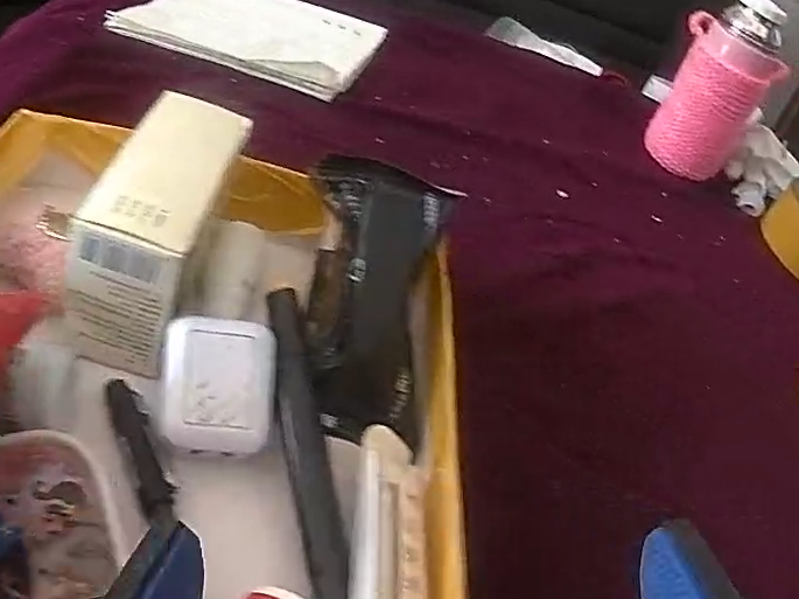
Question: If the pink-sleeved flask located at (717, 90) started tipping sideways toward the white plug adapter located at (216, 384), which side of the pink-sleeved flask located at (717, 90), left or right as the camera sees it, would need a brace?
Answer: Left

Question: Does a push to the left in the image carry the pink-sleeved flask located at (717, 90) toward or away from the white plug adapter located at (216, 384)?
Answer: Toward

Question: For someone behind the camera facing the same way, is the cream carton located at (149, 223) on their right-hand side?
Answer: No

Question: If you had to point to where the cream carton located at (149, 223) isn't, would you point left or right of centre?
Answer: Right

